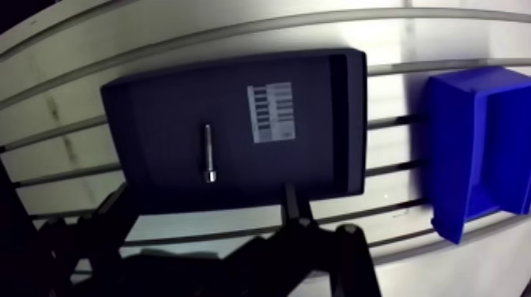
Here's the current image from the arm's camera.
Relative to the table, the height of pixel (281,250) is 6.6 inches.
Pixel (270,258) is 6.8 inches above the table.
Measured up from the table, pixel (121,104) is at 0.7 inches.
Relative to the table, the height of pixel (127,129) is 0.7 inches.
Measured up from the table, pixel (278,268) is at 6.8 inches.
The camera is 9.8 inches above the table.
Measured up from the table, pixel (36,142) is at 0.0 inches.
